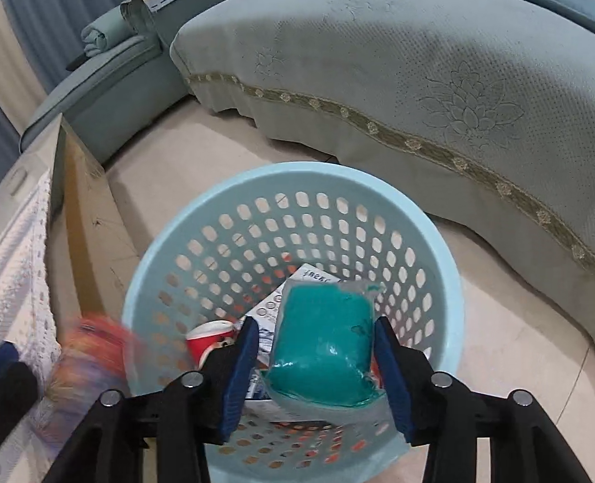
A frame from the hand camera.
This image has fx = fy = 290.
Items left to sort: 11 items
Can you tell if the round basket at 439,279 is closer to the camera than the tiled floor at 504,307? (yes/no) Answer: yes
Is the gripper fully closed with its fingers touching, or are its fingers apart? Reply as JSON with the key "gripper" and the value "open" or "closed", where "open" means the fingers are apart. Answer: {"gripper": "open"}
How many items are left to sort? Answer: 11 items
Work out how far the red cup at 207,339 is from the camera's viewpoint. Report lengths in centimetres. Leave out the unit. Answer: 27.0
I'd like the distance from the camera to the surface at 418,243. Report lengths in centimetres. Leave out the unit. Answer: 20.2
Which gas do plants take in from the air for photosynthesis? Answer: Carbon dioxide
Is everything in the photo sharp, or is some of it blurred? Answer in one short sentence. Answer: Most of the photo is fairly clear, but a colorful object at the left edge is blurred.
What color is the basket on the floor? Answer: Light blue
